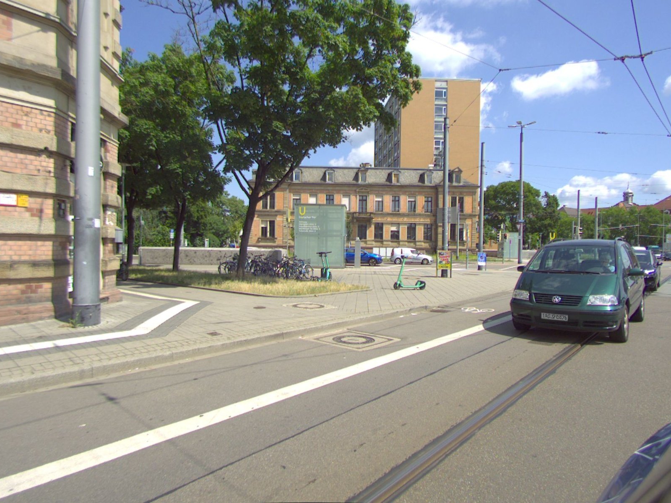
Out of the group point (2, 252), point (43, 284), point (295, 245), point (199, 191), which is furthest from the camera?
point (295, 245)

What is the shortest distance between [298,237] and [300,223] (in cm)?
94

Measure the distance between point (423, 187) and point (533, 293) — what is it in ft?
195

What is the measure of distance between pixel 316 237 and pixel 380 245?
38756mm

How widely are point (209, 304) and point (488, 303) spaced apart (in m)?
7.52

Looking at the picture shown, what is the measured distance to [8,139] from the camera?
6.20m

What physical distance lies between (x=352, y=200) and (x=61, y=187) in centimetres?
5929

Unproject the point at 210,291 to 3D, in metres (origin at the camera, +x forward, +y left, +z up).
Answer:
(12.56, 3.82, -1.18)

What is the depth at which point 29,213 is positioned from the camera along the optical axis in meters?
6.51

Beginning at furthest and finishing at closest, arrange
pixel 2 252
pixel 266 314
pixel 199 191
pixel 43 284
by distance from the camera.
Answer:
pixel 199 191, pixel 266 314, pixel 43 284, pixel 2 252

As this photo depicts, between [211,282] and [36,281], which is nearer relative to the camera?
[36,281]

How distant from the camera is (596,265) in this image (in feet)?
28.0

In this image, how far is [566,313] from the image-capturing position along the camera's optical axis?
7.08 meters

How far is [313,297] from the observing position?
11.6 m

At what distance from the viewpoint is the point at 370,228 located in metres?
65.5

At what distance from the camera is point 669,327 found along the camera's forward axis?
838 cm

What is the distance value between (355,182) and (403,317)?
5687 centimetres

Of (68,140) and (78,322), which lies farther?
(68,140)

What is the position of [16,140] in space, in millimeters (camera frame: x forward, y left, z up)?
(6272, 5015, 1683)

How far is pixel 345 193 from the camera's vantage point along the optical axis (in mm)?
65224

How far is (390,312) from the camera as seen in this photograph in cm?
950

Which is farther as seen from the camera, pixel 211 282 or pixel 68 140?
pixel 211 282

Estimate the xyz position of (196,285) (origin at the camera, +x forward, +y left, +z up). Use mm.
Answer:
(14272, 4856, -1134)
